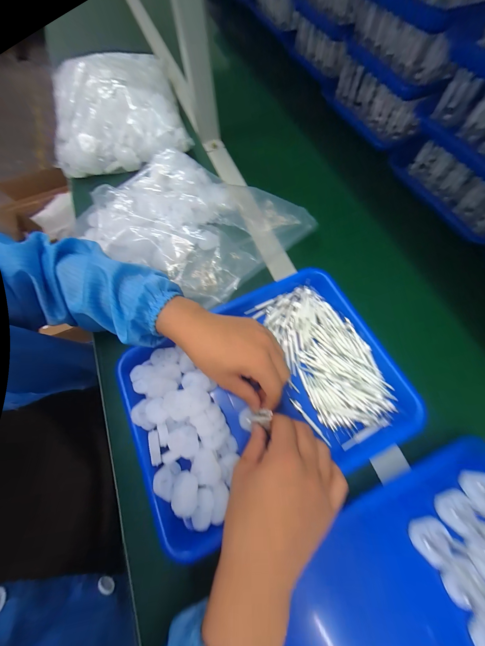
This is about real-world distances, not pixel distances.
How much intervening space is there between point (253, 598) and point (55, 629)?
0.625 feet

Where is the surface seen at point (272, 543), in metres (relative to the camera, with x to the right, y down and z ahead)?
(0.025, 0.181, 0.192)

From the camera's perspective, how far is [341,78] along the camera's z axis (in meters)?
0.50

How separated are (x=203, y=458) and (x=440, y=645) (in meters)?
0.29

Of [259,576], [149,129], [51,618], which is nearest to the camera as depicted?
[259,576]

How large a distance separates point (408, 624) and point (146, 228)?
584 millimetres

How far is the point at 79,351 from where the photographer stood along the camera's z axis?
36.7 centimetres

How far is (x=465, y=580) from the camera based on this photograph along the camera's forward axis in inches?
8.92

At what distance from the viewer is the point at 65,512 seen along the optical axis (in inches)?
10.98

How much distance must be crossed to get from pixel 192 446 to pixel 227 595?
0.404 feet

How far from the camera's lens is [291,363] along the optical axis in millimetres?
322

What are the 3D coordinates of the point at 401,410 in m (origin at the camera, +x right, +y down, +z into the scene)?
(0.194, 0.106, 0.284)

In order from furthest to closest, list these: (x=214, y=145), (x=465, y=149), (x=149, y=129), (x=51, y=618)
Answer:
(x=214, y=145) > (x=149, y=129) > (x=465, y=149) > (x=51, y=618)

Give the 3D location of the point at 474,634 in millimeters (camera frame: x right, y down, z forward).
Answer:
(216, 289, 217)

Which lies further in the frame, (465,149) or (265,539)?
(465,149)

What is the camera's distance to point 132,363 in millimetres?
317

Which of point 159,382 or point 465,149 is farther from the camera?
point 465,149

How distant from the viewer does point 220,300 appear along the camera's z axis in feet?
1.10

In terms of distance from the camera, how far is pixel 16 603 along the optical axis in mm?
189

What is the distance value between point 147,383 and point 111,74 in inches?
22.73

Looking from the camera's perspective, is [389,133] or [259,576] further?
[389,133]

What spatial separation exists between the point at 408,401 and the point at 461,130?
1.342 ft

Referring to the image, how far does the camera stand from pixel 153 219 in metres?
0.37
